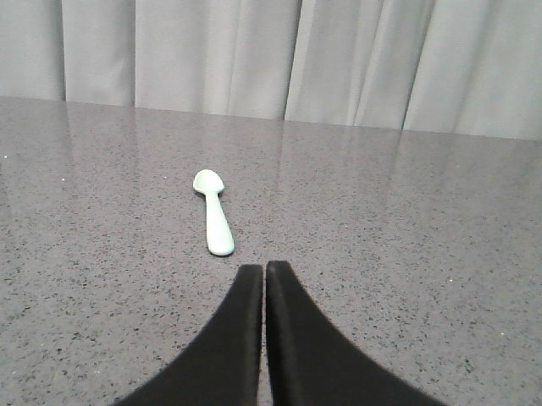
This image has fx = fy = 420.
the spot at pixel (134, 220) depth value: 385 mm
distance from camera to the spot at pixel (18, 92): 743 mm
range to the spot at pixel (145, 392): 62 mm
